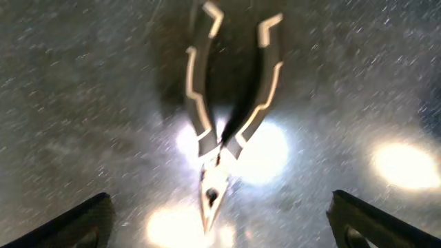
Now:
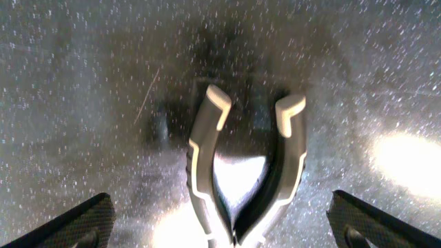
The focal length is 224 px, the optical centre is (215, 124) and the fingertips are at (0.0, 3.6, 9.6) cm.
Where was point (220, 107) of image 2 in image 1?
[213, 15]
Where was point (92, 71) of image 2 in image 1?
out of view
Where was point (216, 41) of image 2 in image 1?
out of view
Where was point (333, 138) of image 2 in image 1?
[305, 61]
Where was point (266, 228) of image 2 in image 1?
[246, 130]
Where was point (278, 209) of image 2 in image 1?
[256, 113]
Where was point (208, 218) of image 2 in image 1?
[199, 119]
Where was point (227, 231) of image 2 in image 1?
[213, 135]
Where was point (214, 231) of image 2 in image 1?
[204, 131]
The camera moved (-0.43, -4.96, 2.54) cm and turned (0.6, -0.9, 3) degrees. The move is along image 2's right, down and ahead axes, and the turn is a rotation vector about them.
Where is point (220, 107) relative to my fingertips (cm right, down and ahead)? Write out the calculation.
In image 1: (213, 15)
Lens distortion: small
Corrected for the turn = (213, 15) rotated by (-0.6, 0.9, -3) degrees = (211, 18)
Parallax in y = 18 - 107 = -89 px
Pixels from centre = 18 - 124 = -106 px
Depth = (focal length · move down - pixels from centre · move ahead) / parallax = (224 · (-4.96) - (-106) · 2.54) / (-89) = (-1111.04 - (-269.24)) / (-89) = -841.8 / (-89) = 9.5 cm
Right of the camera = (x - centre x) · depth / focal length = (220 - 215) · 9.5 / 224 = 0.2 cm
Down from the camera = (y - centre y) · depth / focal length = (107 - 124) · 9.5 / 224 = -0.7 cm
From the fingertips = (right, down, depth) - fingertips = (0.2, -0.7, 9.5) - (0.0, 3.6, 9.6) = (0.2, -4.3, -0.1) cm
Between the fingers? no
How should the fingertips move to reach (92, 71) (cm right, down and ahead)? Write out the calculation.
In image 1: out of view, so can't triangulate
Depth ≈ 10.5 cm
Right of the camera = (x - centre x) · depth / focal length = (92 - 215) · 10.5 / 224 = -5.8 cm
Down from the camera = (y - centre y) · depth / focal length = (71 - 124) · 10.5 / 224 = -2.5 cm
From the fingertips = (right, down, depth) - fingertips = (-5.8, -2.5, 10.5) - (0.0, 3.6, 9.6) = (-5.8, -6.1, 0.9) cm
Between the fingers? no
